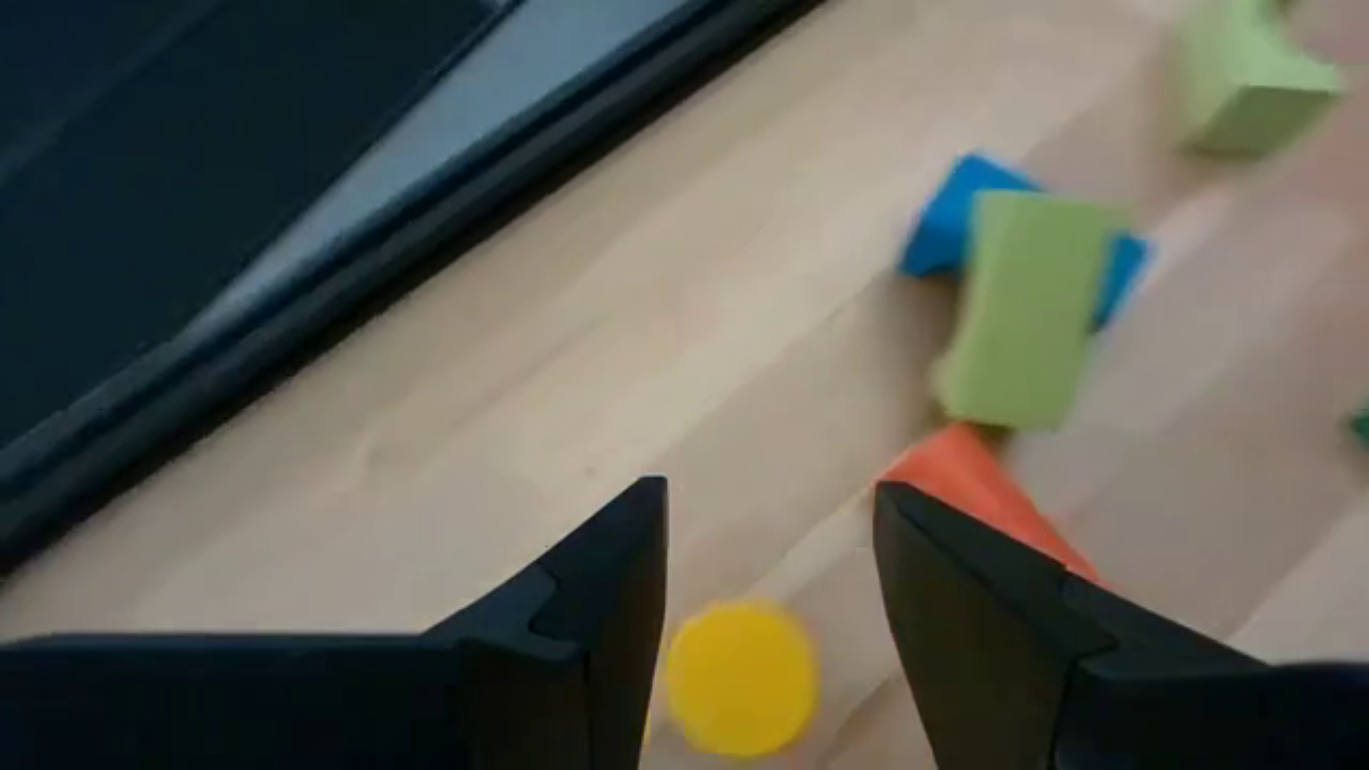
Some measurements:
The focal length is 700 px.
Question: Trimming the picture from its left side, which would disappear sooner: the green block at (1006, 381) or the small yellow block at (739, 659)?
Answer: the small yellow block

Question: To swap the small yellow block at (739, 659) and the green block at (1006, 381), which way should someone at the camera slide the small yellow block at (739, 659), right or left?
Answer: right

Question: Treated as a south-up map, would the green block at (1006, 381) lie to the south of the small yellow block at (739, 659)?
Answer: yes

